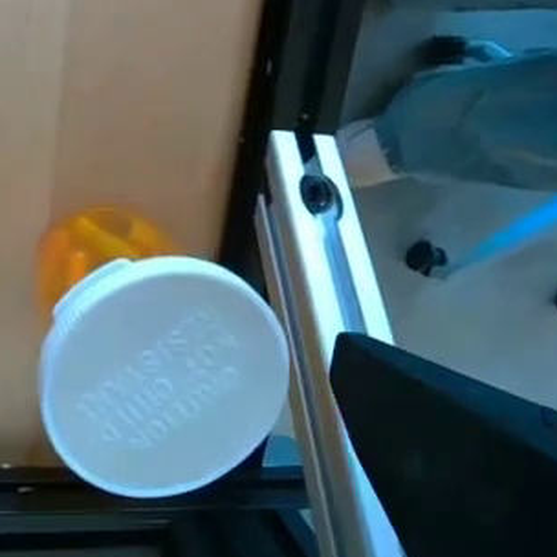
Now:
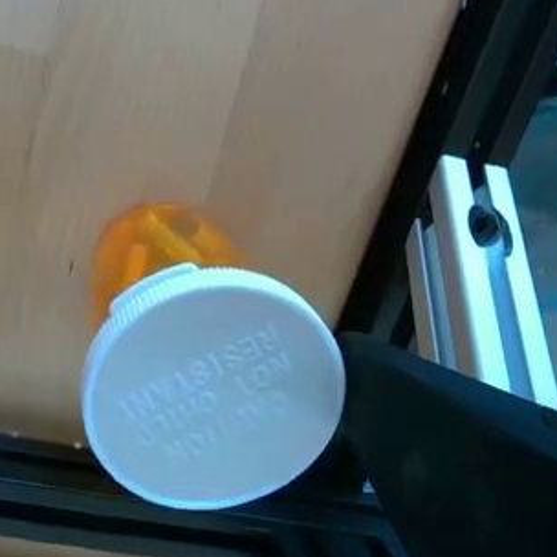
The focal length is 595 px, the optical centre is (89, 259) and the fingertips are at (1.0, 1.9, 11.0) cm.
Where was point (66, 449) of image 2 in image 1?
out of view
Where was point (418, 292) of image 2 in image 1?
[267, 262]
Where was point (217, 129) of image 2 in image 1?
[48, 130]
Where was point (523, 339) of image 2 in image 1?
[357, 294]
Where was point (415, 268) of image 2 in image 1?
[263, 240]
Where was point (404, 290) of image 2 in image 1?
[259, 262]
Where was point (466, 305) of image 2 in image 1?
[303, 268]
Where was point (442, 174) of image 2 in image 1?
[274, 149]
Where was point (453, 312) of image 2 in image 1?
[294, 277]
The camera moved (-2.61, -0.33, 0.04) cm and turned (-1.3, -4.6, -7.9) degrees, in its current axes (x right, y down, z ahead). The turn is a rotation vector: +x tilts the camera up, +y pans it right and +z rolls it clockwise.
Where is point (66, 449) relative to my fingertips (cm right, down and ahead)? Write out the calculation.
Same point in image 1: out of view, so can't triangulate
Depth by eye ≈ 18.1 cm
Right of the camera = (x - centre x) * depth / focal length = (66 - 89) * 18.1 / 595 = -0.7 cm
Down from the camera = (y - centre y) * depth / focal length = (449 - 259) * 18.1 / 595 = 5.8 cm
Offset = (right, down, depth) - fingertips = (-0.7, 5.8, 18.1) - (1.0, 1.9, 11.0) = (-1.7, 3.9, 7.1) cm
Is that point where the fingertips would close? no
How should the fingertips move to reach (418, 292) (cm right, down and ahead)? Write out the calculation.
Same point in image 1: (267, 262)
Lens distortion: small
Without the rotation = (267, 262) rotated by (1.3, 4.6, 7.9) degrees = (319, 277)
Parallax in x = 319 - 418 = -99 px
Pixels from centre = 319 - 89 = 230 px
Depth = (focal length * move right - pixels from centre * move ahead) / parallax = (595 * (-2.61) - 230 * 0.04) / (-99) = (-1552.95 - 9.2) / (-99) = -1562.15 / (-99) = 15.8 cm
Right of the camera = (x - centre x) * depth / focal length = (418 - 89) * 15.8 / 595 = 8.7 cm
Down from the camera = (y - centre y) * depth / focal length = (292 - 259) * 15.8 / 595 = 0.9 cm
Offset = (right, down, depth) - fingertips = (8.7, 0.9, 15.8) - (1.0, 1.9, 11.0) = (7.7, -1.0, 4.8) cm
Is that point where the fingertips would close? no
